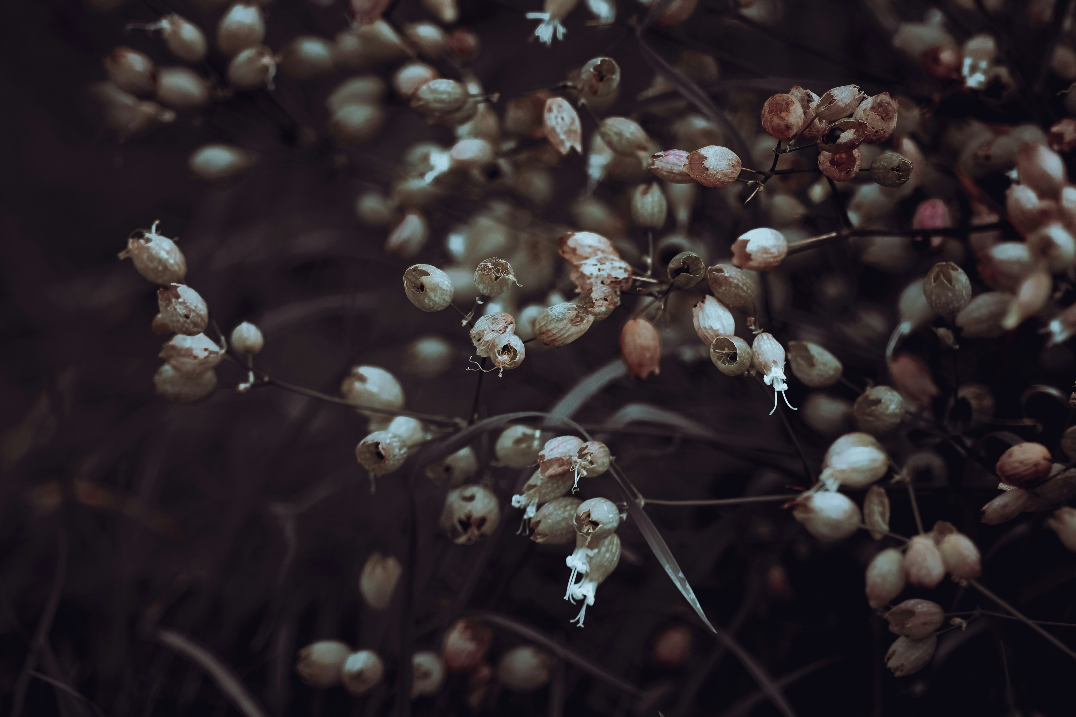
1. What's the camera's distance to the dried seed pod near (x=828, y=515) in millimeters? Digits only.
157
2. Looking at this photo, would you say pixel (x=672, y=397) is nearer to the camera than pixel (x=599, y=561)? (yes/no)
no
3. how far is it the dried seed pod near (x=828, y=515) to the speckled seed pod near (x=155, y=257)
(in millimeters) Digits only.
159
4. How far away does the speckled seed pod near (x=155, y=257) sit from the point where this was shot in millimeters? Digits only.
162
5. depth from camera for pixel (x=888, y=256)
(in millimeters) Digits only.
189
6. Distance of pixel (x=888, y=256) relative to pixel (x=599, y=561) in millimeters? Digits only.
111
